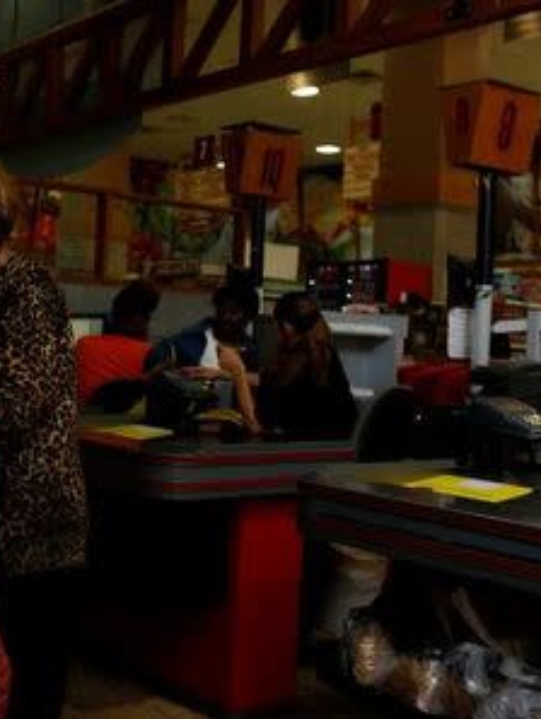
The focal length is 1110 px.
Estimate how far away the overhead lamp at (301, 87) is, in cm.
706.4
